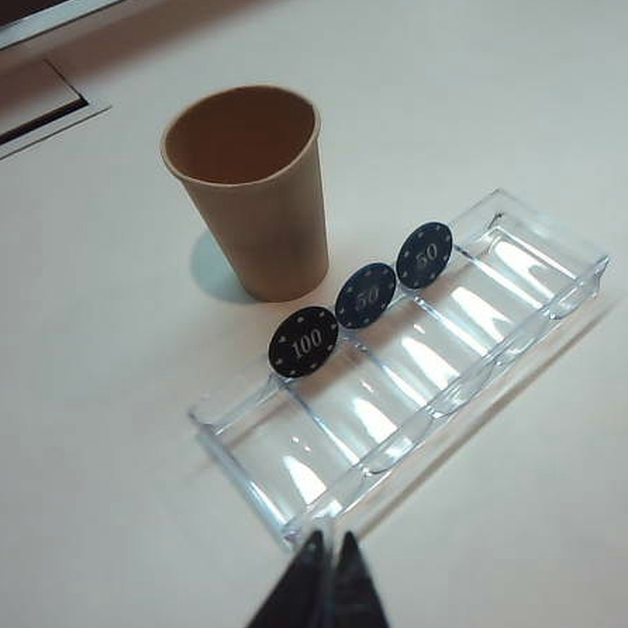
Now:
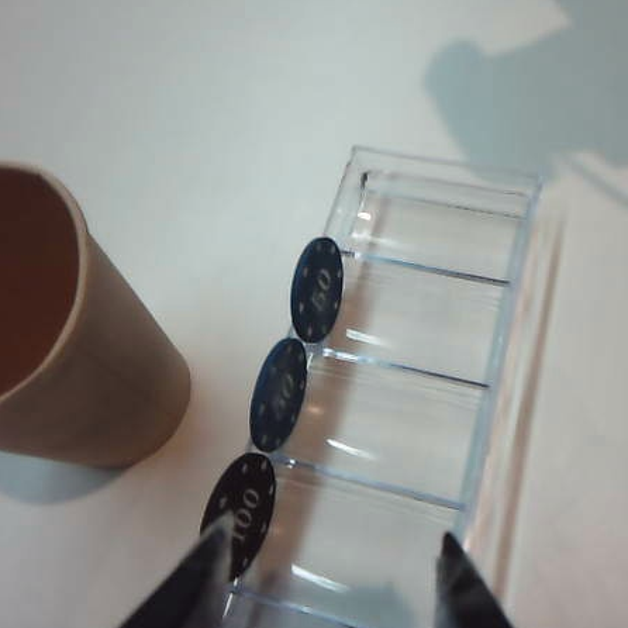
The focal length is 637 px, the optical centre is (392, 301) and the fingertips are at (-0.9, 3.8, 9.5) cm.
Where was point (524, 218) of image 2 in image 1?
[579, 277]
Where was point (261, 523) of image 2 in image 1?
[313, 360]
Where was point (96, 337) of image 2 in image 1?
[290, 190]
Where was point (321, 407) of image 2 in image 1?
[389, 327]
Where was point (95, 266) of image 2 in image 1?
[310, 154]
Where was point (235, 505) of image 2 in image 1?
[305, 329]
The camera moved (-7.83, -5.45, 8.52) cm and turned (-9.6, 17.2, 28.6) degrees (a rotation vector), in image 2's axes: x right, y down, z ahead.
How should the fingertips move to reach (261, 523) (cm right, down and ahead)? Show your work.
In image 1: (313, 360)
Lens distortion: small
Corrected for the turn = (313, 360) rotated by (9.6, -17.2, -28.6) degrees = (129, 340)
Shift in y = 340 - 523 = -183 px
Pixels from centre = 340 - 301 = 39 px
Depth = (focal length × move down - pixels from centre × move ahead) / shift = (637 × (-5.45) - 39 × 8.52) / (-183) = (-3471.65 - 332.28) / (-183) = -3803.93 / (-183) = 20.8 cm
Right of the camera = (x - centre x) × depth / focal length = (261 - 392) × 20.8 / 637 = -4.3 cm
Down from the camera = (y - centre y) × depth / focal length = (523 - 301) × 20.8 / 637 = 7.2 cm
Offset = (right, down, depth) - fingertips = (-4.3, 7.2, 20.8) - (-0.9, 3.8, 9.5) = (-3.4, 3.4, 11.3) cm
Would closing now pinch that exact spot? no
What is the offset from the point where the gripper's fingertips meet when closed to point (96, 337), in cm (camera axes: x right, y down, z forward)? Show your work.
In image 1: (290, 190)
Lens distortion: small
Corrected for the turn = (290, 190) rotated by (9.6, -17.2, -28.6) degrees = (-2, 186)
Shift in y = 186 - 337 = -151 px
Pixels from centre = 186 - 301 = -115 px
Depth = (focal length × move down - pixels from centre × move ahead) / shift = (637 × (-5.45) - (-115) × 8.52) / (-151) = (-3471.65 - (-979.8)) / (-151) = -2491.85 / (-151) = 16.5 cm
Right of the camera = (x - centre x) × depth / focal length = (96 - 392) × 16.5 / 637 = -7.7 cm
Down from the camera = (y - centre y) × depth / focal length = (337 - 301) × 16.5 / 637 = 0.9 cm
Offset = (right, down, depth) - fingertips = (-7.7, 0.9, 16.5) - (-0.9, 3.8, 9.5) = (-6.8, -2.9, 7.0) cm
Would closing now pinch that exact spot? no
